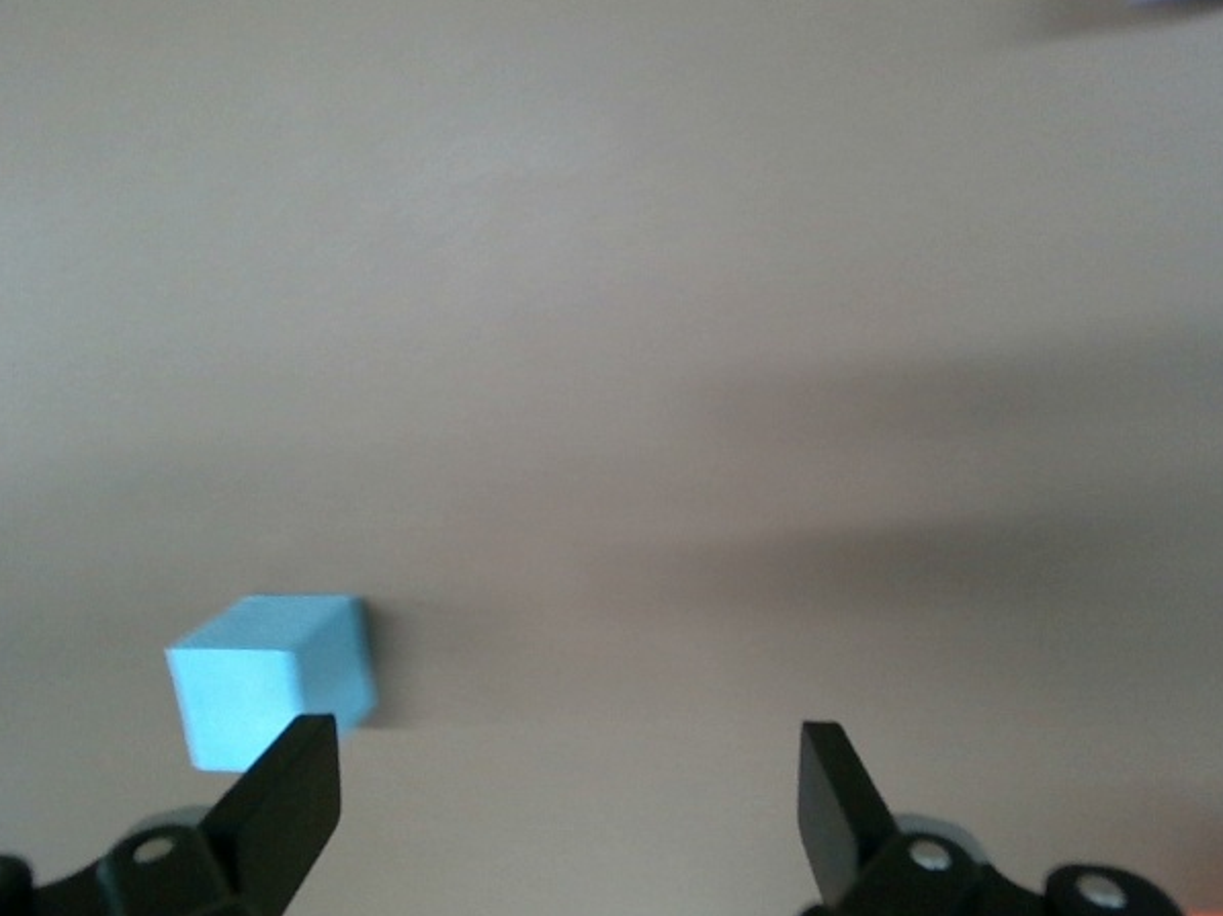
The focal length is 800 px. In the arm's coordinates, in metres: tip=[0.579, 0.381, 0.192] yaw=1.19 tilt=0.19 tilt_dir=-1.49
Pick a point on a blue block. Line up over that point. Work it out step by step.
Blue block: at (279, 658)
Spot straight below the gripper: (675, 492)
Gap right in the picture ≈ -0.165 m
Gap up in the picture ≈ -0.064 m
Picture right, in the arm's axes = (cos(yaw), sin(yaw)) = (cos(1.19), sin(1.19)) = (0.372, 0.928)
Picture up, in the arm's axes = (-sin(yaw), cos(yaw)) = (-0.928, 0.372)
Move = gap right × picture right + gap up × picture up = -0.165 × (0.372, 0.928) + (-0.064) × (-0.928, 0.372) = (-0.002, -0.177) m
New position = tip + move = (0.579, 0.381) + (-0.002, -0.177) = (0.577, 0.204) m
Length of the move = √((-0.002)² + (-0.177)²) = 0.177 m
Lined up to begin with (within 0.02 m)? 0.177 ≥ 0.02, so no
